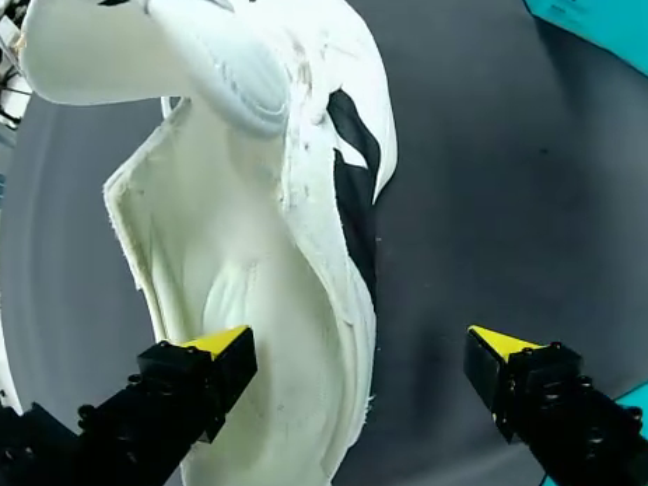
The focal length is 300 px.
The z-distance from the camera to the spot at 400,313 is 0.169 metres.
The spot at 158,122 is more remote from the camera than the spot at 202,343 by 0.096 metres.
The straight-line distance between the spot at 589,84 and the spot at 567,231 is 0.171 metres.
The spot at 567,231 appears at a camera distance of 0.163 metres.
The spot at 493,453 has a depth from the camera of 0.154 metres.
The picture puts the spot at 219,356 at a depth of 0.090 metres.
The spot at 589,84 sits 0.168 metres from the camera.
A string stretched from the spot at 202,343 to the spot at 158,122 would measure 0.181 metres.
